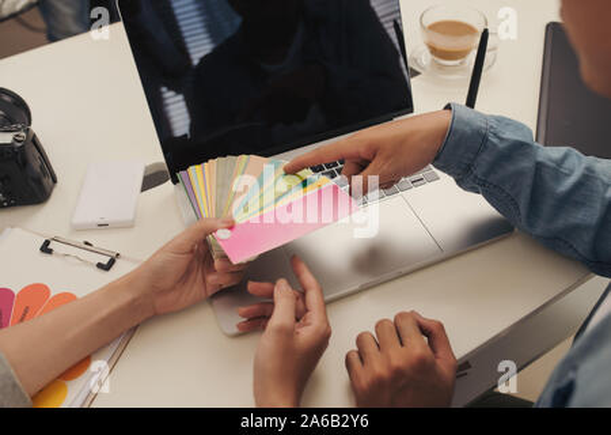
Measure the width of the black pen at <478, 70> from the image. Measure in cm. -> 1.3
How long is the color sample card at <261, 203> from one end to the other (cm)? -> 18.0
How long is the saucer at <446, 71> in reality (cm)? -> 12.4
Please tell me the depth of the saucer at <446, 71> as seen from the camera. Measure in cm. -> 108.5
